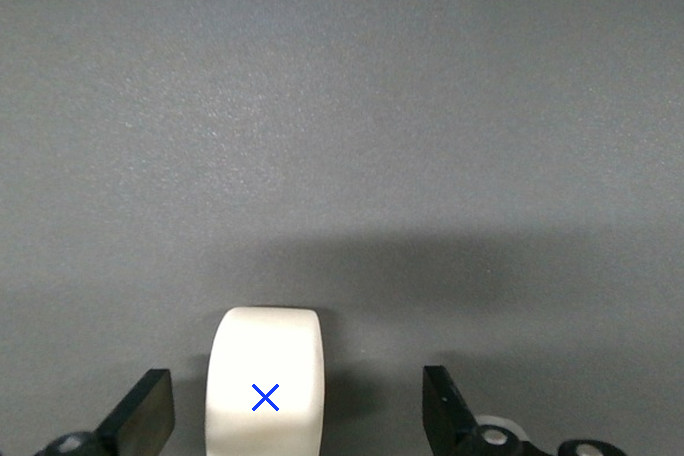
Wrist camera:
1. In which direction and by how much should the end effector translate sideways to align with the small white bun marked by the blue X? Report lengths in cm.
left 0.9 cm
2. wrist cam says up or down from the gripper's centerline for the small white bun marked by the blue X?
up
